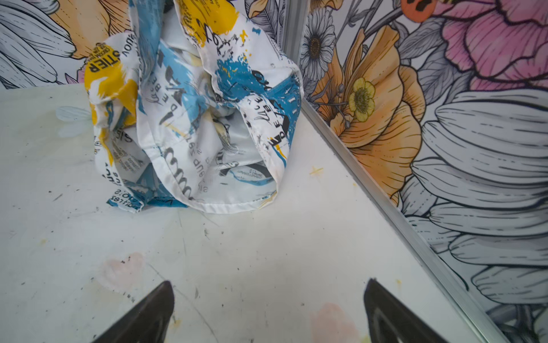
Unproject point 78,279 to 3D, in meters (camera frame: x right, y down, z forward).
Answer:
(-0.171, 0.083, 0.172)

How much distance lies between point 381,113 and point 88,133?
0.437m

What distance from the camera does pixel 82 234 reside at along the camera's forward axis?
0.639ft

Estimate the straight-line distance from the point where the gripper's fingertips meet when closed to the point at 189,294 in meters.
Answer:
0.114

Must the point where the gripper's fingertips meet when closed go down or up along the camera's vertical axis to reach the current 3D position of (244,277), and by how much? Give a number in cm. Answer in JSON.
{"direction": "down", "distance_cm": 3.6}

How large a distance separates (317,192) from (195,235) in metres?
0.153

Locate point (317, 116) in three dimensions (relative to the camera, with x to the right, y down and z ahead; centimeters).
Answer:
(9.5, -11.6, 37.4)

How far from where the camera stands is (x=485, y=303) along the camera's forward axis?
0.225 metres

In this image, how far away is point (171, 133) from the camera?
18.2cm

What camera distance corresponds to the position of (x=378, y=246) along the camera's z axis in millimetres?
214

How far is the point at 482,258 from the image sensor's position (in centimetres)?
21.9

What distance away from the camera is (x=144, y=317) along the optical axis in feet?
0.238

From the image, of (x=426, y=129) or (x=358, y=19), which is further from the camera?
(x=358, y=19)

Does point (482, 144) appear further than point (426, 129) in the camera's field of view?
No

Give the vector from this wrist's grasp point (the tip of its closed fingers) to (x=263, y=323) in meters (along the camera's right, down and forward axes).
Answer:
(-0.004, 0.064, 0.070)

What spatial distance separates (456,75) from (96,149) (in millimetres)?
361

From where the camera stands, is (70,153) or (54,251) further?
(70,153)

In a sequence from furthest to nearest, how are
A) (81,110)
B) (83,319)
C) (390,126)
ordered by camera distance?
(81,110) > (390,126) > (83,319)

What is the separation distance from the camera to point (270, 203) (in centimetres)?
23.5

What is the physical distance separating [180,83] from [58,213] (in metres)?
0.185

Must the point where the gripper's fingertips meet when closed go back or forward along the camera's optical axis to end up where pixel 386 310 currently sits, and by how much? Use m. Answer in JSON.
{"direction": "back", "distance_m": 0.020}

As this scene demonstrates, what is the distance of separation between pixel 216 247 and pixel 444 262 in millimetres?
299

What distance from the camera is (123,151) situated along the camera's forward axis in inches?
6.88

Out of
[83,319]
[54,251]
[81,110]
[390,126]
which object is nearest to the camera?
[83,319]

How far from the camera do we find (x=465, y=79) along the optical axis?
7.88 inches

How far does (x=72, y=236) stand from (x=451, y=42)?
17.14 inches

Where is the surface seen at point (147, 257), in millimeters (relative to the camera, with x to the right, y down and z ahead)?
(-118, 70, 187)
